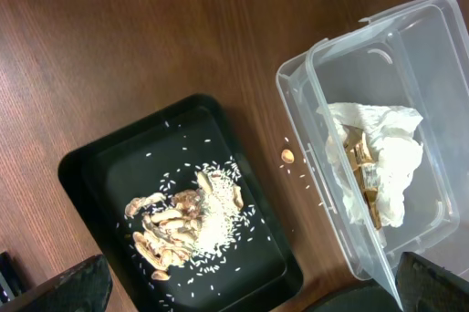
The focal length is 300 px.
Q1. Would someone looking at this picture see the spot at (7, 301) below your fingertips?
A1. Yes.

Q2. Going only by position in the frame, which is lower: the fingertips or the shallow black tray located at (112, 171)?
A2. The fingertips.

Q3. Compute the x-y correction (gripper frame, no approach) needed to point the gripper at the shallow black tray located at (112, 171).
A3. 172 mm to the left, 90 mm down.

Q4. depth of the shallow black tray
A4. 352 mm.

